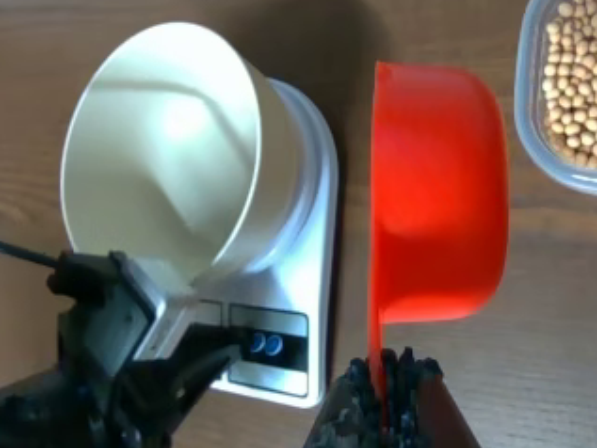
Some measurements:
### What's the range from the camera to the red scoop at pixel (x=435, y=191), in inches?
~3.8 in

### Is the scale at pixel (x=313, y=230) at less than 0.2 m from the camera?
No

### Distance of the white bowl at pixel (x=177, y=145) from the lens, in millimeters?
~452 mm

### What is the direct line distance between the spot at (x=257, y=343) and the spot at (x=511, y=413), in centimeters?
~17.2 cm

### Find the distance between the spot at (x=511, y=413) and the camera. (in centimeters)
~33.9 cm

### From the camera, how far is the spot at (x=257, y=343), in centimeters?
~42.3 cm

